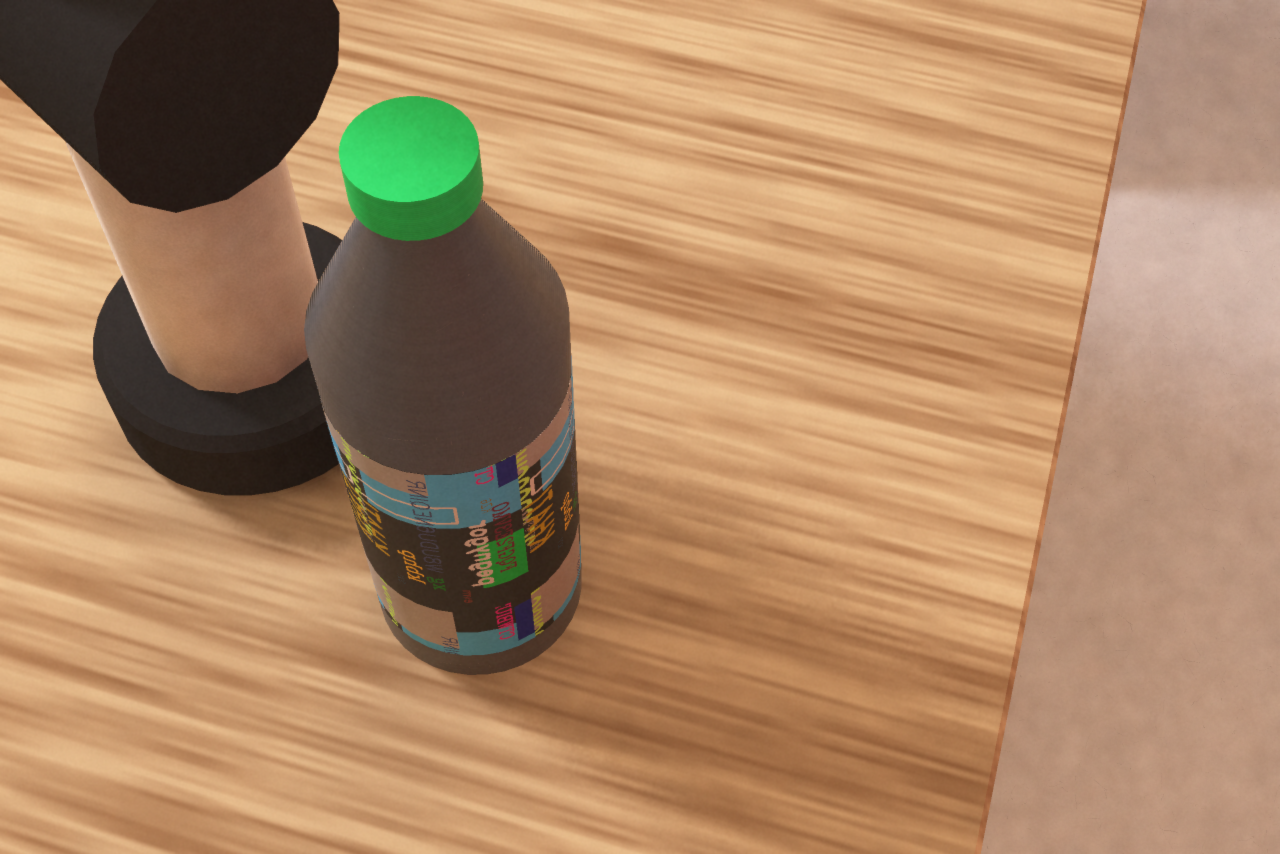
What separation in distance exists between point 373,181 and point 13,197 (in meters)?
0.32

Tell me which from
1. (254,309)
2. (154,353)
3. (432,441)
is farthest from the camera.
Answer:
(154,353)

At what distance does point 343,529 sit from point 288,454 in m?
0.03

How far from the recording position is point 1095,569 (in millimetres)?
1418

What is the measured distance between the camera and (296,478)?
0.53m

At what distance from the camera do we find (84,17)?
0.37 meters

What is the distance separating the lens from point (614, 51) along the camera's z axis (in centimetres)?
64.9

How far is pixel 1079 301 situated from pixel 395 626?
10.62 inches

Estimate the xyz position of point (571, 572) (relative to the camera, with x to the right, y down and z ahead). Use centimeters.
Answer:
(-2.1, 4.4, 49.2)

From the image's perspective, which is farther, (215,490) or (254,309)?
(215,490)

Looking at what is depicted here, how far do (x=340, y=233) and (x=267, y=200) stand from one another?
13.5cm

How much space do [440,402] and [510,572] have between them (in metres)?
0.09

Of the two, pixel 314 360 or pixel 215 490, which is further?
pixel 215 490

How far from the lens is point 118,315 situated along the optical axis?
535mm

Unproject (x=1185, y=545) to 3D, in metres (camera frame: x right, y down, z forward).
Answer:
(0.479, 0.104, 1.431)

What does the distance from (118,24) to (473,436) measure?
0.407 feet

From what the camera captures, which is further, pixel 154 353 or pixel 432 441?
pixel 154 353

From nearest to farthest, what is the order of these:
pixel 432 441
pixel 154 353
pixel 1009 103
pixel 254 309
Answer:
pixel 432 441
pixel 254 309
pixel 154 353
pixel 1009 103

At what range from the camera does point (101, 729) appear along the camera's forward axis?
496 mm

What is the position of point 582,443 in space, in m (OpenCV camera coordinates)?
(-0.019, 0.006, 0.552)

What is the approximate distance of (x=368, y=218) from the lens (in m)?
0.35

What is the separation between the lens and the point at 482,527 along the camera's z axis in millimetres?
428

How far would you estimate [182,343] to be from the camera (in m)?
0.50
